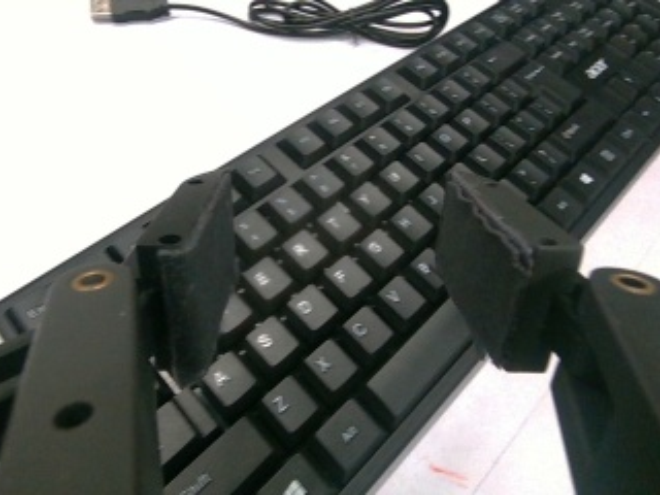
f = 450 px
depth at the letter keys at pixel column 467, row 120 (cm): 22
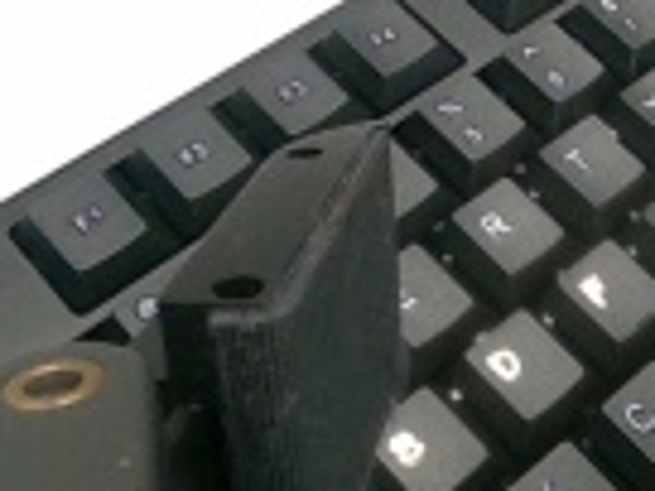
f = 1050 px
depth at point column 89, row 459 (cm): 7
